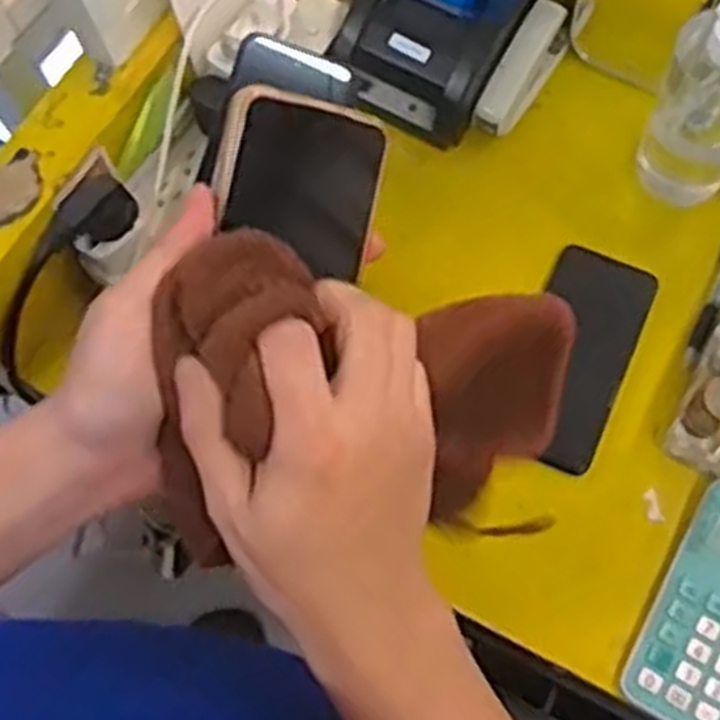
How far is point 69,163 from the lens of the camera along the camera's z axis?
2.209 feet

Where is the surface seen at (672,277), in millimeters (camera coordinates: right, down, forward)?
(224, -59, 709)

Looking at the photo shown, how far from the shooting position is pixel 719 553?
24.64 inches

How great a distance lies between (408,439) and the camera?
0.426 metres

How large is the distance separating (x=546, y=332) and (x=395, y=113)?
31.2 centimetres

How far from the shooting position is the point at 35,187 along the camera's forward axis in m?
0.667

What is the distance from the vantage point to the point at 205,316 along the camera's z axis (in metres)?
0.409

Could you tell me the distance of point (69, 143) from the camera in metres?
0.673

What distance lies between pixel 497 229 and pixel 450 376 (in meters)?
0.272

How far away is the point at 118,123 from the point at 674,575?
1.493 feet

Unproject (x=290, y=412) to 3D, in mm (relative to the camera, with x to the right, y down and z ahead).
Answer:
(-24, 19, 407)

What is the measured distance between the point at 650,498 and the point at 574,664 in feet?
0.370

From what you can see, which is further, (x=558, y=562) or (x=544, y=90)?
(x=544, y=90)

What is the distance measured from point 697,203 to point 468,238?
172mm

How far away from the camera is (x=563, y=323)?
1.650ft

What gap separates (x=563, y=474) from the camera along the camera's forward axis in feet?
2.237

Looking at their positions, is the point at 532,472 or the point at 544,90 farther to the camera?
the point at 544,90

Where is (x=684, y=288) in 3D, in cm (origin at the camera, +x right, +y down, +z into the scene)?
(23.1, -5.1, 70.5)

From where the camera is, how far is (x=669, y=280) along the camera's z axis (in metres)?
0.708

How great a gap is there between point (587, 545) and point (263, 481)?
1.040ft
